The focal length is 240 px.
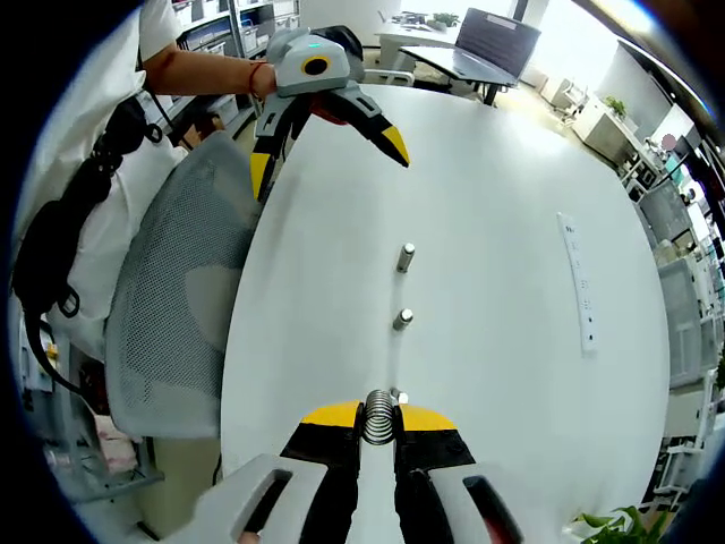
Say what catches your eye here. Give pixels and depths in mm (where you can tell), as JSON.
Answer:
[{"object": "bare pin", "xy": [398, 396], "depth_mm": 263}, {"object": "spring", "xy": [376, 417], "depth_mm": 98}, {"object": "grey mesh chair", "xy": [180, 305]}]

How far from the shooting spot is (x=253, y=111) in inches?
58.03

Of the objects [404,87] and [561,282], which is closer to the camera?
[561,282]

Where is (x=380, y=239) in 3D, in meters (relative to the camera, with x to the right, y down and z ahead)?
(0.010, -0.072, 0.342)

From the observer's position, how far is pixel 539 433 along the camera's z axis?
0.252 m

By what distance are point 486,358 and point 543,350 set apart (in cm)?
10.9

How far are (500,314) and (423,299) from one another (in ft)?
0.390

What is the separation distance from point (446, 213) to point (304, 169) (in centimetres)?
26.5

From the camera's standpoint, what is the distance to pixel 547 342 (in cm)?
30.0

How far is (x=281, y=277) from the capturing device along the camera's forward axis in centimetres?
31.8

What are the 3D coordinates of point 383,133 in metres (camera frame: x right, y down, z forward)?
(0.011, -0.162, 0.210)

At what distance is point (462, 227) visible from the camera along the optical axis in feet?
1.173

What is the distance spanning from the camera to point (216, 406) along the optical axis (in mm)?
259

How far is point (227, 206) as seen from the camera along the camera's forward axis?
1.046 feet

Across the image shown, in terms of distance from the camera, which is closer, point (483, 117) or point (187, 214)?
point (187, 214)

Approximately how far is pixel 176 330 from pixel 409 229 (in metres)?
0.364

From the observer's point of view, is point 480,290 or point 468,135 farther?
point 468,135

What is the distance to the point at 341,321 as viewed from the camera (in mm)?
301
